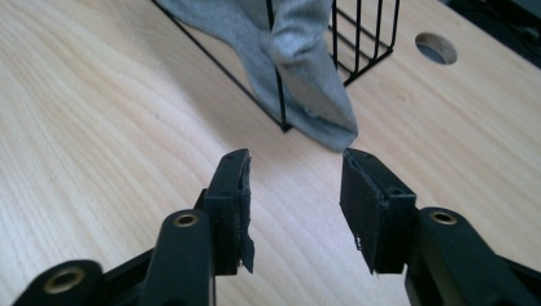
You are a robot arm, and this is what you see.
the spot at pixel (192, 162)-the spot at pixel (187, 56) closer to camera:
the spot at pixel (192, 162)
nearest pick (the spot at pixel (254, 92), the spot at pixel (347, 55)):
the spot at pixel (254, 92)
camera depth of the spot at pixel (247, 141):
21.2cm
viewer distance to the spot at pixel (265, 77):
24.1cm
